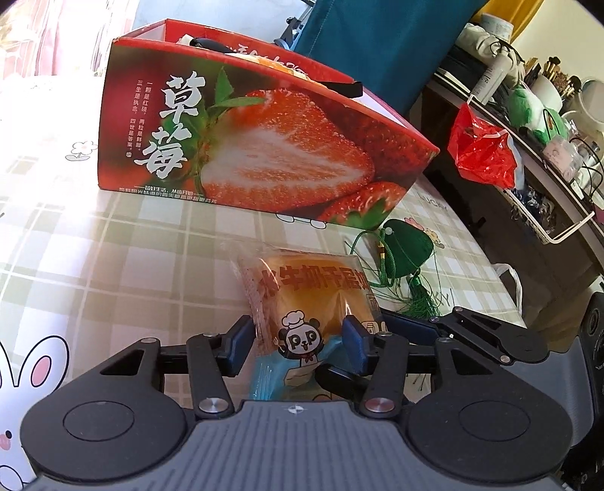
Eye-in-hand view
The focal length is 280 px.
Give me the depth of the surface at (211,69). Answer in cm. 14.9
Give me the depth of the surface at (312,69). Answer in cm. 35.6
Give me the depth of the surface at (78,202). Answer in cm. 17.5
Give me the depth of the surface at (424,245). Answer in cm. 26.8
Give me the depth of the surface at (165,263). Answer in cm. 18.3
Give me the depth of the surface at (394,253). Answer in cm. 27.5
